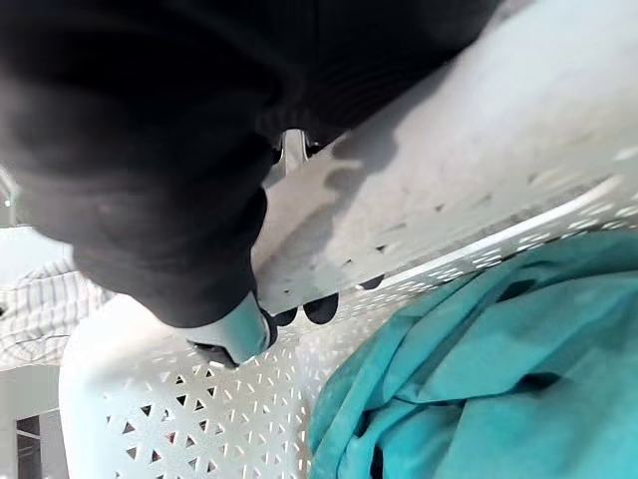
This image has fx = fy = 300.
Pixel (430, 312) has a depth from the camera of 18 cm.
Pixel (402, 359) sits 17 cm from the camera.
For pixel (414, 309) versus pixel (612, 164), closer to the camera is pixel (612, 164).
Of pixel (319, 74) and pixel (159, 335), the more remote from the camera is pixel (159, 335).
